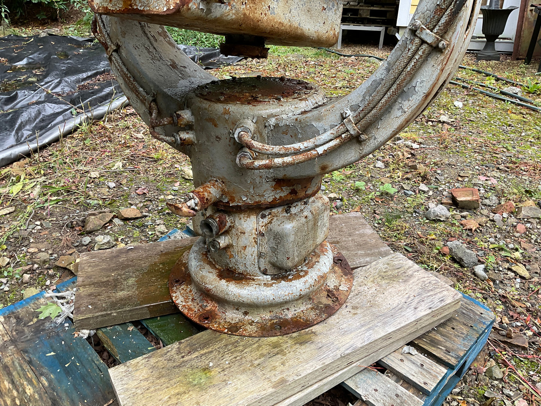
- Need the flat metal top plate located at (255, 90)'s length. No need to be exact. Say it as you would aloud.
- twenty-nine centimetres
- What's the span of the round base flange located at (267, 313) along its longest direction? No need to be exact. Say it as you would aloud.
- forty-three centimetres
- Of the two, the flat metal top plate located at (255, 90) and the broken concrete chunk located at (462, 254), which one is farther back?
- the broken concrete chunk
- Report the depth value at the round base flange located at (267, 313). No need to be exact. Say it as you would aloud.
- one hundred forty centimetres
